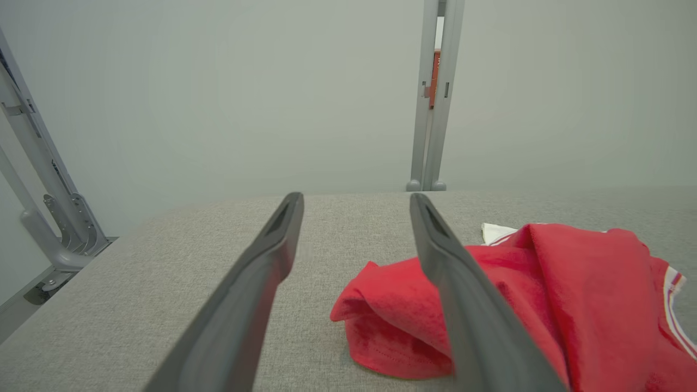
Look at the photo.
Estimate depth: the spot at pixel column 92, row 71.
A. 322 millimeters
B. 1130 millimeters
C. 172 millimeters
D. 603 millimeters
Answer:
D. 603 millimeters
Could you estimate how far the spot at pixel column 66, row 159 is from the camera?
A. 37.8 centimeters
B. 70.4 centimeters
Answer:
B. 70.4 centimeters
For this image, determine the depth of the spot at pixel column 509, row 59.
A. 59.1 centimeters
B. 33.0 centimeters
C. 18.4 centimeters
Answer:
A. 59.1 centimeters
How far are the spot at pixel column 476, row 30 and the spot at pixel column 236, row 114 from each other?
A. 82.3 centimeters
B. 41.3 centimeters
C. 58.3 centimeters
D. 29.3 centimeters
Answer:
C. 58.3 centimeters
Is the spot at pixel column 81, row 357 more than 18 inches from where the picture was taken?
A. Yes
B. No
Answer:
B. No
